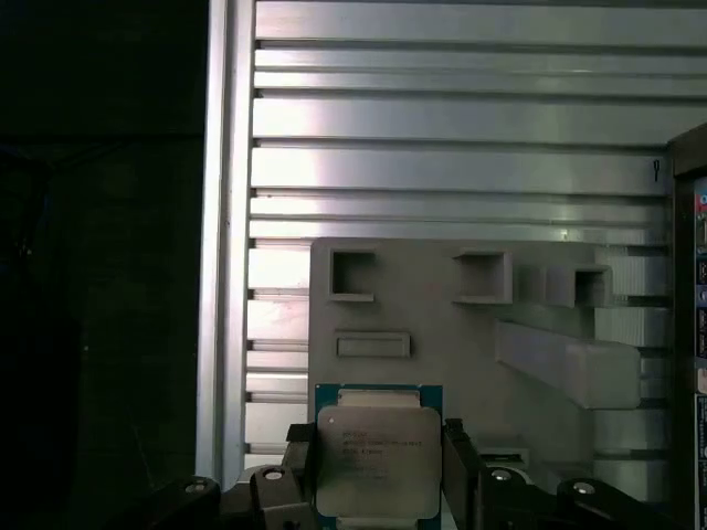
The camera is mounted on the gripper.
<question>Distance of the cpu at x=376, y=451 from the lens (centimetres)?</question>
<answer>14.9 cm</answer>
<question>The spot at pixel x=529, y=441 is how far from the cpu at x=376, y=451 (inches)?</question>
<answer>9.0 in</answer>
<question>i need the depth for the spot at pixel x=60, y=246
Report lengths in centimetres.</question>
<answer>119.6 cm</answer>
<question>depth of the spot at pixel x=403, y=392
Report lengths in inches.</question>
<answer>6.4 in</answer>
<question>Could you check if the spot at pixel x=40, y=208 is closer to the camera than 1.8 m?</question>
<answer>yes</answer>
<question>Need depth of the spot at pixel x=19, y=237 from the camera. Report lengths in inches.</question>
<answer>44.8 in</answer>
